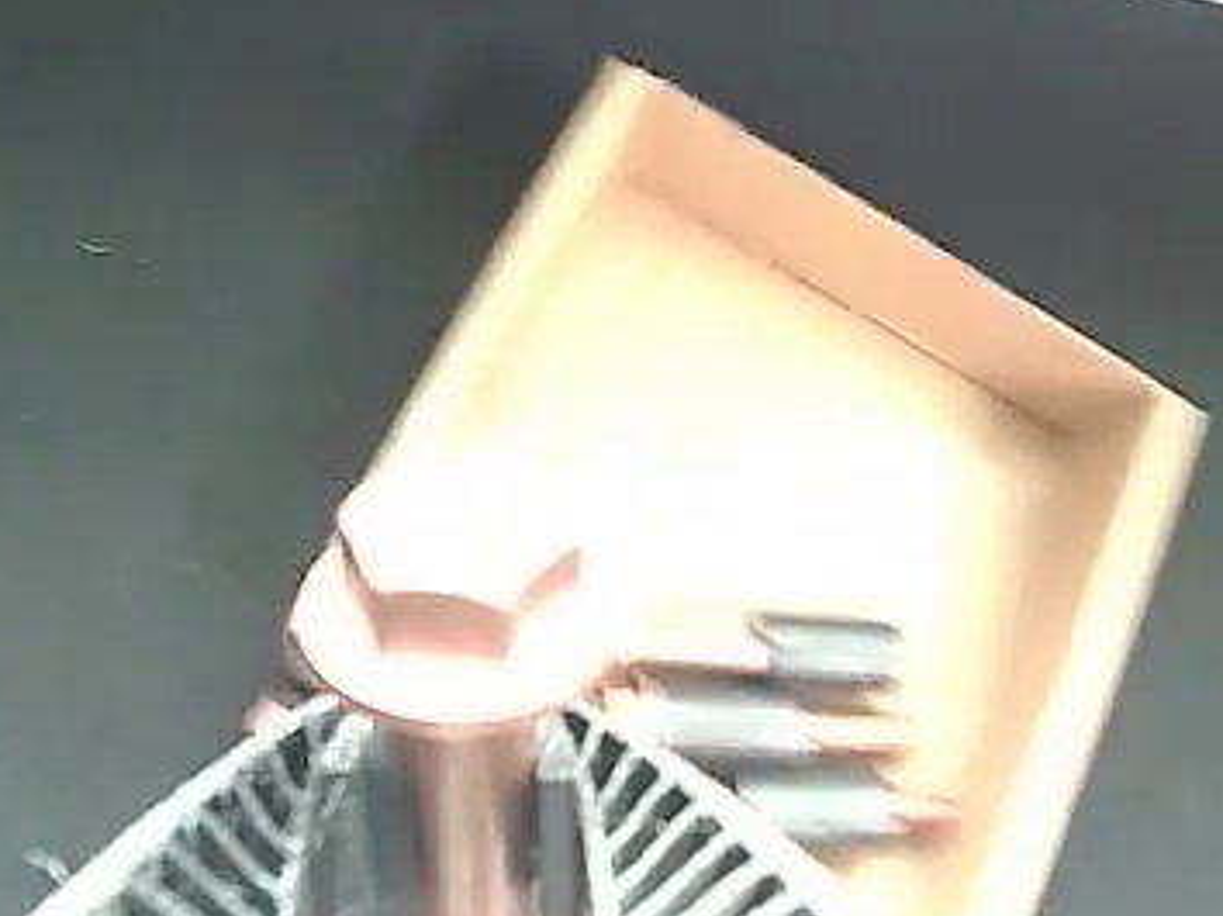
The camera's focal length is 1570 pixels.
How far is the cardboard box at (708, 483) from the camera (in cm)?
35.1
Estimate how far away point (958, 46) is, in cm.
43.2
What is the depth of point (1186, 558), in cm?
40.4
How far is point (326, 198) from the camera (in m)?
0.373
